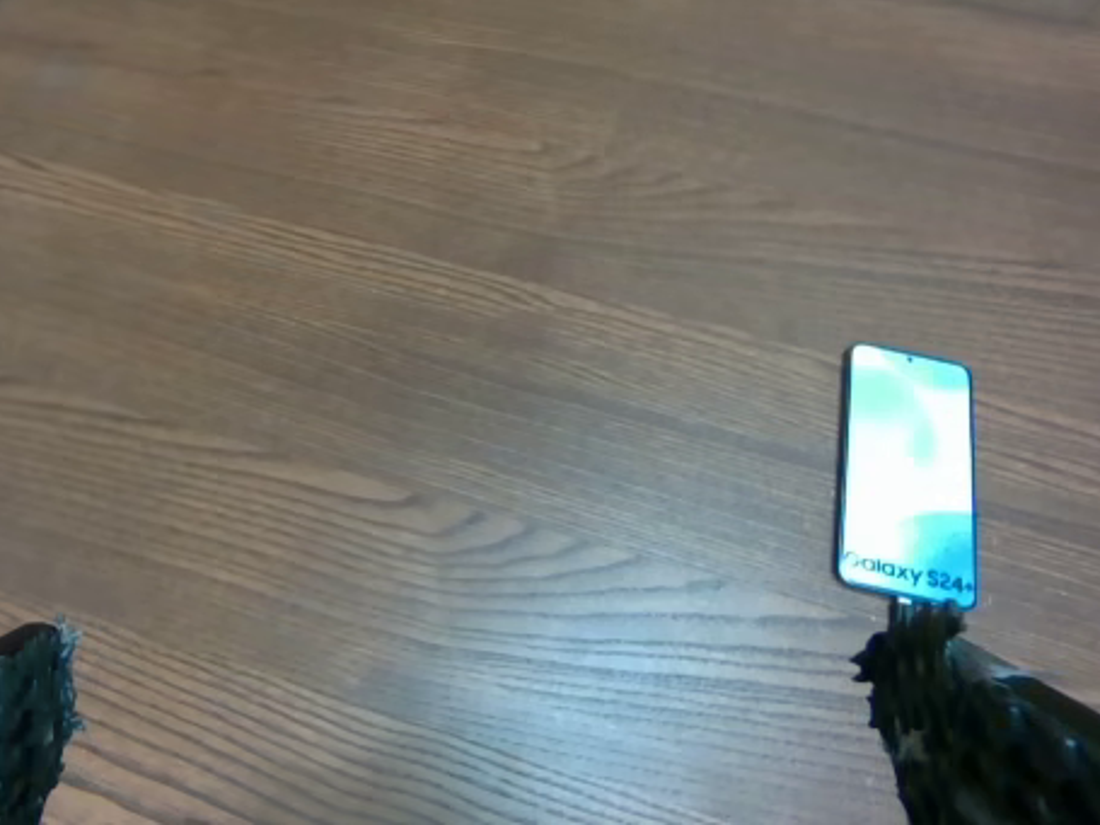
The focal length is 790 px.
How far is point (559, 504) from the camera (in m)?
0.460
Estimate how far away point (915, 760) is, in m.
0.080
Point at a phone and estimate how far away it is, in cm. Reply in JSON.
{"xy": [910, 429], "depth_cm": 47.7}
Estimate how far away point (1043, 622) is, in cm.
43.2
